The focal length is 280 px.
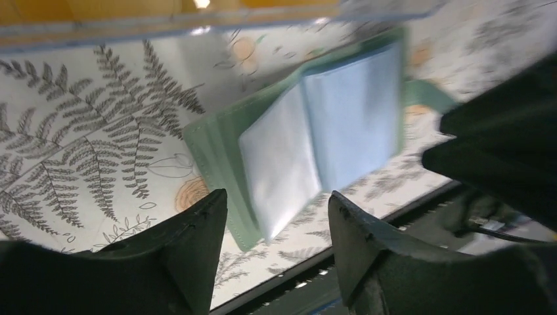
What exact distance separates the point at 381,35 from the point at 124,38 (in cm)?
15.0

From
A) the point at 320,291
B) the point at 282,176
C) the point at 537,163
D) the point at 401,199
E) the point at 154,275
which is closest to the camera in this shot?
the point at 154,275

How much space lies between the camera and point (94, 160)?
0.491 ft

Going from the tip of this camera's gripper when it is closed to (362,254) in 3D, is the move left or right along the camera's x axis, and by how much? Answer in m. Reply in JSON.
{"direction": "right", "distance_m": 0.028}

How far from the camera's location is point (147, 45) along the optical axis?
0.134m

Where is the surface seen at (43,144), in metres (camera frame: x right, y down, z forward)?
(-0.116, -0.008, 0.137)

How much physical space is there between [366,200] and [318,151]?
0.092 metres

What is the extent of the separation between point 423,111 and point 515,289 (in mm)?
224

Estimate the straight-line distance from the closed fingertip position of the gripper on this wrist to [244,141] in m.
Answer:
0.039

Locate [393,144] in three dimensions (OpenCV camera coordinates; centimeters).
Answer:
(9.4, -1.3, 23.3)

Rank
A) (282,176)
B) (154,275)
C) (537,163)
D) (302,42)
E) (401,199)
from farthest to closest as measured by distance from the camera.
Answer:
1. (401,199)
2. (282,176)
3. (302,42)
4. (537,163)
5. (154,275)

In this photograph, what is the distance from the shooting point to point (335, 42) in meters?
0.172

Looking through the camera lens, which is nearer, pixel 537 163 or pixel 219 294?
pixel 537 163

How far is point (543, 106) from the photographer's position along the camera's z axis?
110 mm

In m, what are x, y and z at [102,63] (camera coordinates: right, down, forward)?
(-0.083, -0.045, 0.131)

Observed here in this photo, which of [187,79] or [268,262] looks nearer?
[187,79]

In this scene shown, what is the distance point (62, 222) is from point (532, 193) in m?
0.246

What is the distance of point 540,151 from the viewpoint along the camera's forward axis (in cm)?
12.0

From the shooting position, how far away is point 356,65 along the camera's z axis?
17.6 centimetres

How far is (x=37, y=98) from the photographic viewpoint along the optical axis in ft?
0.418

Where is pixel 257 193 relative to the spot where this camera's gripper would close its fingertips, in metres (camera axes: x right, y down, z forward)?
(-0.012, 0.002, 0.032)

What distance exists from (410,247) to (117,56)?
0.144 meters

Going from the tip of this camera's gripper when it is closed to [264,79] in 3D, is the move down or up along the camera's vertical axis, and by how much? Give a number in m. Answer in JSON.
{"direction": "up", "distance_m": 0.066}

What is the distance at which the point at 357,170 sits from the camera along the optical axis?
218mm

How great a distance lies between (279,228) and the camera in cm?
20.2

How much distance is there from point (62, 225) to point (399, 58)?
0.237 metres
